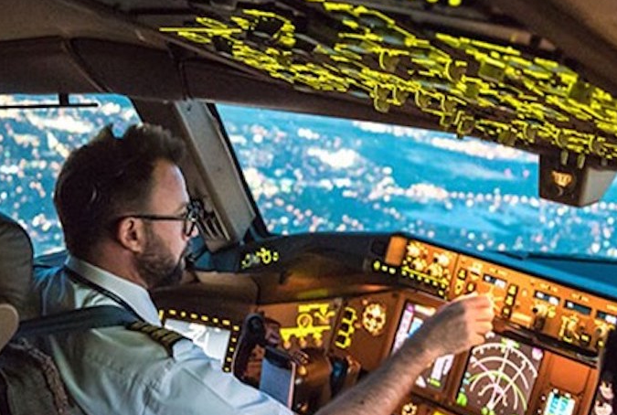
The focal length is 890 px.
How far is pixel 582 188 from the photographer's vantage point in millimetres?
2276

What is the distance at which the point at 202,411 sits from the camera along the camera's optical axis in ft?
5.76

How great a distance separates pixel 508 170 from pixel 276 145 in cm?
135

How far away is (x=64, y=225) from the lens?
6.81ft

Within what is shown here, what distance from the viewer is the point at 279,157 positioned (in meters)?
3.62

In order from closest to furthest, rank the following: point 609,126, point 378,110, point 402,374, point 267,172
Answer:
point 609,126 < point 402,374 < point 378,110 < point 267,172

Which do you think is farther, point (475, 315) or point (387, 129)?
point (387, 129)

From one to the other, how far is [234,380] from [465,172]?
127cm

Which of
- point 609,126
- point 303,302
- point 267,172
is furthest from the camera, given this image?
point 267,172

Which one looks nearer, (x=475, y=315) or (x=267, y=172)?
(x=475, y=315)

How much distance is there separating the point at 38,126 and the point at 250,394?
90.0 inches

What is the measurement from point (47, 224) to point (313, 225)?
96cm

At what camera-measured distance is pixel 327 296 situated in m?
3.07

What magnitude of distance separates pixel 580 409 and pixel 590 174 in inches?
27.7

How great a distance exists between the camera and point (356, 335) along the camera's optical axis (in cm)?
304

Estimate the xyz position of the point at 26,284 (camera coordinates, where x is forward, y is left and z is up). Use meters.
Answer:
(1.80, 0.56, -0.16)

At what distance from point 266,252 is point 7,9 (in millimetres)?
1189

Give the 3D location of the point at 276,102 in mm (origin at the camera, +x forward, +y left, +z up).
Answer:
(2669, 91, 303)

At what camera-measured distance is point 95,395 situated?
1.81m

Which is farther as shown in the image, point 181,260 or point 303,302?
point 303,302

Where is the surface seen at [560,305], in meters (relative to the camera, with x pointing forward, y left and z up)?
(2.52, -0.73, -0.28)

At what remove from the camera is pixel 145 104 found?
137 inches

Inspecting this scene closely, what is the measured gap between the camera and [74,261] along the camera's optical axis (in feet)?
6.72
